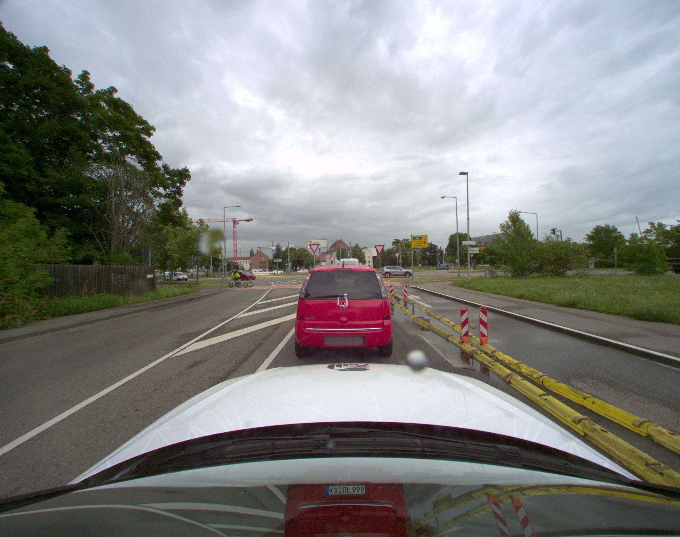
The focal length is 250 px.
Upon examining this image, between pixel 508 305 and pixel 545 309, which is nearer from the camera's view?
pixel 545 309

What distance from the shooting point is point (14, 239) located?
9.60 metres

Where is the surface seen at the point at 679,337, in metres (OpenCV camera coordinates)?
(6.32, 1.31, 4.80)

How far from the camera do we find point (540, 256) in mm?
22306

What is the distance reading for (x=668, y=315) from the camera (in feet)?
19.5

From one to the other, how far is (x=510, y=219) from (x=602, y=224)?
75.6 meters

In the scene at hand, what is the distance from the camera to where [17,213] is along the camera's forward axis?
33.8ft

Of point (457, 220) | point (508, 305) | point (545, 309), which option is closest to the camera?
point (545, 309)

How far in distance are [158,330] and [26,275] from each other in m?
6.17

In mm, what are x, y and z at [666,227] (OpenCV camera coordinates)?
(55081, -6611, 43588)

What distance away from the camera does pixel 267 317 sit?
27.0ft

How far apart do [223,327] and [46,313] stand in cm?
801

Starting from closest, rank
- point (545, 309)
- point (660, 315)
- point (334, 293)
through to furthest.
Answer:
point (334, 293) → point (660, 315) → point (545, 309)

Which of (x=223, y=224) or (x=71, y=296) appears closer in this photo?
(x=71, y=296)

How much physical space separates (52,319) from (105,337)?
4996 millimetres

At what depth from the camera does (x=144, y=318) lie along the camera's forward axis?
944 cm

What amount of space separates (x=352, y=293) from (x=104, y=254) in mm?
17438

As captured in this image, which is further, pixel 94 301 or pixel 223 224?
pixel 223 224

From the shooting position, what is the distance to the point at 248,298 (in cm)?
1505

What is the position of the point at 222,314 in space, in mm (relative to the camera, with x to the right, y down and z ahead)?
(-4578, 1755, 9536)

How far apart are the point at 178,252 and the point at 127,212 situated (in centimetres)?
2083

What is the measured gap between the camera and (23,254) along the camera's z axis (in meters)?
10.0

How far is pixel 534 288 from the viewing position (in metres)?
12.0
